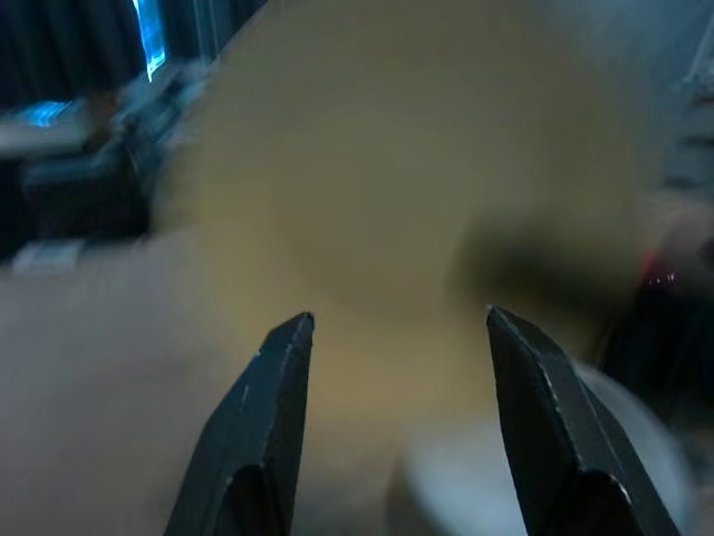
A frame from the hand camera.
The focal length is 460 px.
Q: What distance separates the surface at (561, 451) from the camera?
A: Around 2.6 in.
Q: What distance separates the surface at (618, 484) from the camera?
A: Around 2.5 in.
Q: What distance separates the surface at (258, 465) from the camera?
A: Around 2.5 in.
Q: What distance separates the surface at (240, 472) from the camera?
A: Around 2.5 in.
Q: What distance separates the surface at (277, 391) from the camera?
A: Around 3.0 in.
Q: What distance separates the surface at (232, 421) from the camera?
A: Around 2.8 in.
